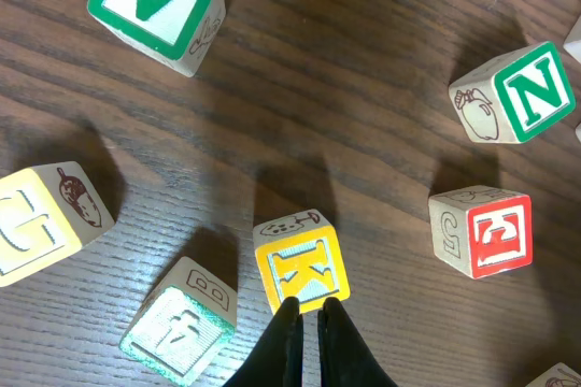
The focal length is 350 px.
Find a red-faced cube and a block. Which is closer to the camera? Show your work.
Red-faced cube: at (481, 214), depth: about 13.8 cm
Block: at (37, 215), depth: about 10.9 cm
Depths: 10.9 < 13.8
Answer: block
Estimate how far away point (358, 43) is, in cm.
14.8
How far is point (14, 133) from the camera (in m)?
0.131
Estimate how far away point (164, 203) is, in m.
0.144
